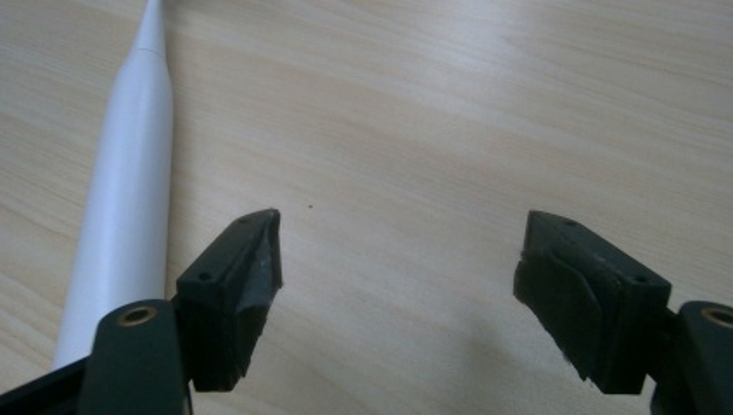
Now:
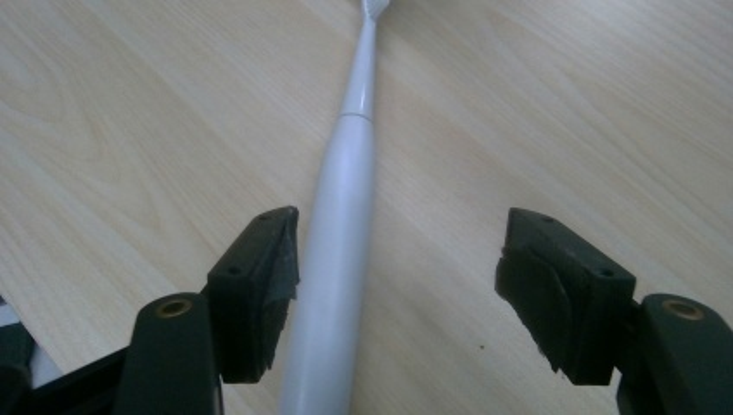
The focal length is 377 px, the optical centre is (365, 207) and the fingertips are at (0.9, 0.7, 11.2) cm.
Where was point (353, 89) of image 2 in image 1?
[143, 31]
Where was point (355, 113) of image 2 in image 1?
[147, 50]
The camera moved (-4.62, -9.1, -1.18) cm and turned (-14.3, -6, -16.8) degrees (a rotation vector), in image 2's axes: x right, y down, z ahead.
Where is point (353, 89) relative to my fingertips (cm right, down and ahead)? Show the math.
In image 1: (143, 31)
Lens distortion: small
Without the rotation = (143, 31) rotated by (14.3, 6, 16.8) degrees = (239, -150)
Disparity in y = -150 - 89 = -239 px
Pixels from centre = -150 - 207 = -357 px
Depth = (focal length × move down - pixels from centre × move ahead) / disparity = (377 × (-9.1) - (-357) × (-1.18)) / (-239) = (-3430.7 - 421.26) / (-239) = -3851.96 / (-239) = 16.1 cm
Right of the camera = (x - centre x) × depth / focal length = (353 - 365) × 16.1 / 377 = -0.5 cm
Down from the camera = (y - centre y) × depth / focal length = (89 - 207) × 16.1 / 377 = -5.0 cm
From the fingertips = (right, down, depth) - fingertips = (-0.5, -5.0, 16.1) - (0.9, 0.7, 11.2) = (-1.4, -5.7, 4.9) cm
Would the fingertips close on that exact spot? no
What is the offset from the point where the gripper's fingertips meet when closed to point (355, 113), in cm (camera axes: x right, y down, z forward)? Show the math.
In image 1: (147, 50)
Lens distortion: small
Without the rotation = (147, 50) rotated by (14.3, 6, 16.8) degrees = (239, -124)
Disparity in y = -124 - 113 = -237 px
Pixels from centre = -124 - 207 = -331 px
Depth = (focal length × move down - pixels from centre × move ahead) / disparity = (377 × (-9.1) - (-331) × (-1.18)) / (-237) = (-3430.7 - 390.58) / (-237) = -3821.28 / (-237) = 16.1 cm
Right of the camera = (x - centre x) × depth / focal length = (355 - 365) × 16.1 / 377 = -0.4 cm
Down from the camera = (y - centre y) × depth / focal length = (113 - 207) × 16.1 / 377 = -4.0 cm
From the fingertips = (right, down, depth) - fingertips = (-0.4, -4.0, 16.1) - (0.9, 0.7, 11.2) = (-1.3, -4.7, 4.9) cm
Would the fingertips close on that exact spot? no
